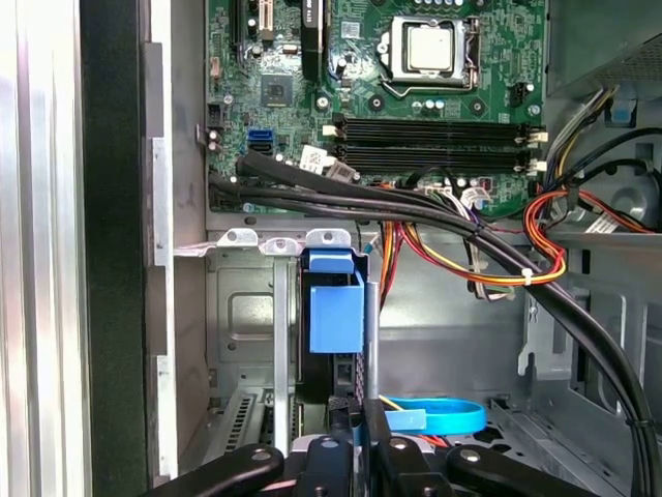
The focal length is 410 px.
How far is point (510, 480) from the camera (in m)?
0.093
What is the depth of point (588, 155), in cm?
29.1
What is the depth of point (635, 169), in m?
0.319
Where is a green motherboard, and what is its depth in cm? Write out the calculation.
Position in the image: (259, 85)
Opposite edges: (207, 90), (542, 90)
Span in pixels = 542 - 207 = 335 px
Actual span ≈ 24.5 cm
Depth = focal length × actual span / span in pixels = 410 × 24.5 / 335 = 30.0 cm
